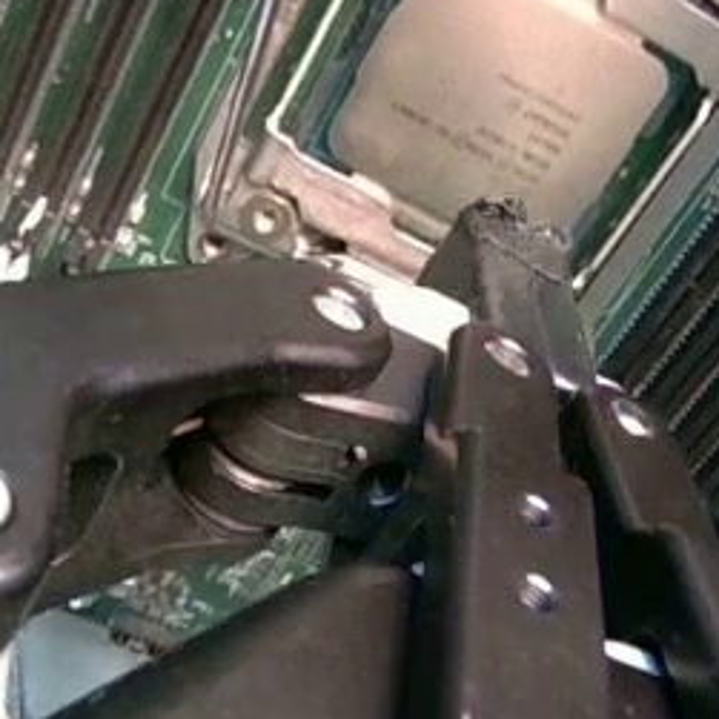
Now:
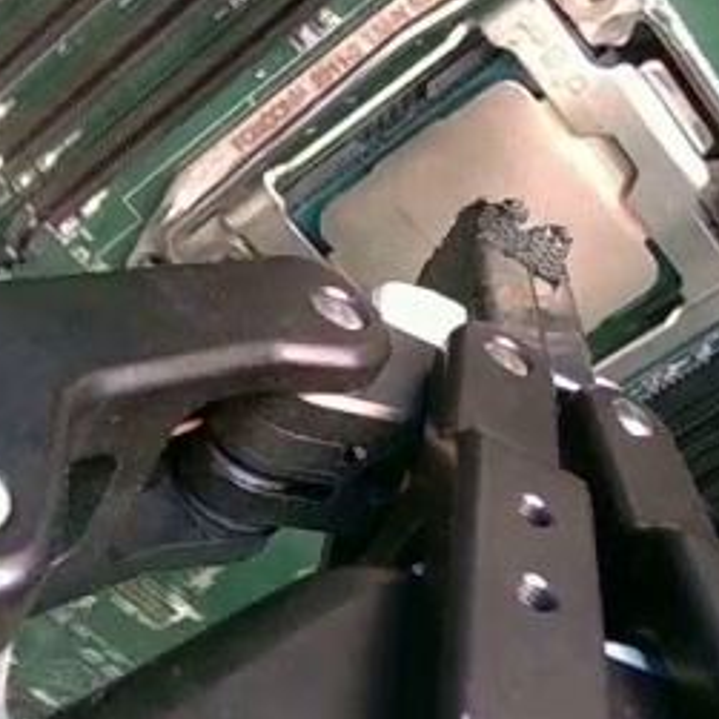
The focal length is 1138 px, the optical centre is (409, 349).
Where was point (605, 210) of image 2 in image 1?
[588, 29]
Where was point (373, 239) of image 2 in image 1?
[383, 141]
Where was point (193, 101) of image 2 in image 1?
[179, 80]
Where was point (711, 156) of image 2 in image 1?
out of view
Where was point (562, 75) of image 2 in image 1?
out of view
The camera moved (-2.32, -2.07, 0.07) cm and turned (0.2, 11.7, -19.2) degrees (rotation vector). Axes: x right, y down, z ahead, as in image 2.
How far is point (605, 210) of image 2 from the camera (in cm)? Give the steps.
Match in image 1: (588, 29)
Lens distortion: small
Corrected for the turn = (588, 29) rotated by (-0.2, -11.7, 19.2) degrees = (451, 76)
Parallax in x = 451 - 605 = -154 px
Pixels from centre = 451 - 409 = 42 px
Depth = (focal length * move right - pixels from centre * move ahead) / parallax = (1138 * (-2.32) - 42 * 0.07) / (-154) = (-2640.16 - 2.94) / (-154) = -2643.1 / (-154) = 17.2 cm
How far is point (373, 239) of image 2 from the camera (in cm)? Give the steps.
Match in image 1: (383, 141)
Lens distortion: small
Corrected for the turn = (383, 141) rotated by (-0.2, -11.7, 19.2) degrees = (222, 105)
Parallax in x = 222 - 373 = -151 px
Pixels from centre = 222 - 409 = -187 px
Depth = (focal length * move right - pixels from centre * move ahead) / parallax = (1138 * (-2.32) - (-187) * 0.07) / (-151) = (-2640.16 - (-13.09)) / (-151) = -2627.07 / (-151) = 17.4 cm
